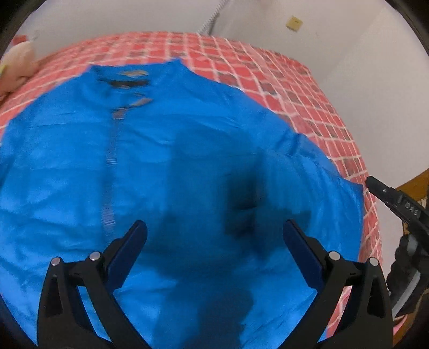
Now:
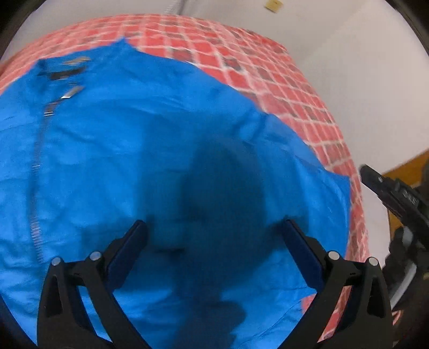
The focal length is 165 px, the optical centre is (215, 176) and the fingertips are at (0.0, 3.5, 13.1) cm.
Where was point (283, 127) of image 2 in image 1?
[311, 145]
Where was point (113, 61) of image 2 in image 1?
[174, 79]
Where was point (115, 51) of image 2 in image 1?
[174, 71]
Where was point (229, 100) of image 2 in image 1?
[272, 121]
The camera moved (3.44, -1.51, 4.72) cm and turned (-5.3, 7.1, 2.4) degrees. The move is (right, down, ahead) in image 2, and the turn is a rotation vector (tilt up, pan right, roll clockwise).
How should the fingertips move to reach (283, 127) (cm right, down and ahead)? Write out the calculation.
Match in image 1: (311, 145)
Lens distortion: too large to triangulate
Depth by eye ≈ 19.7 cm
Right of the camera ≈ 8.8 cm
Down from the camera ≈ -6.3 cm
Offset = (right, down, depth) - fingertips = (8.8, -6.3, 19.7) - (0.0, 3.5, 13.1) = (8.8, -9.8, 6.6) cm
Between the fingers? no
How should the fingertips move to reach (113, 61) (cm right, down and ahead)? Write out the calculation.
Match in image 1: (174, 79)
Lens distortion: too large to triangulate
Depth by eye ≈ 13.7 cm
Right of the camera ≈ -12.8 cm
Down from the camera ≈ -14.3 cm
Offset = (right, down, depth) - fingertips = (-12.8, -14.3, 13.7) - (0.0, 3.5, 13.1) = (-12.8, -17.8, 0.6) cm
Between the fingers? no
